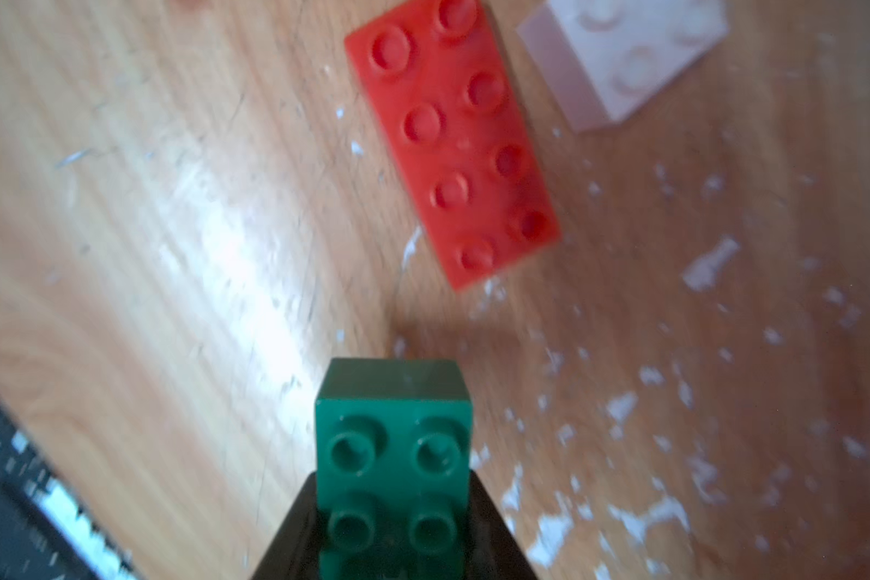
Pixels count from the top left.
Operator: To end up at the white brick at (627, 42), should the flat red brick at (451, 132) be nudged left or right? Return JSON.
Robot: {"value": "right"}
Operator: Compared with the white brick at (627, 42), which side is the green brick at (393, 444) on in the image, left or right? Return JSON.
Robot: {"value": "left"}
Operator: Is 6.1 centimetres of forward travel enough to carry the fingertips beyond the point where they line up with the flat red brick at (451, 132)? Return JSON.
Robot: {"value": true}
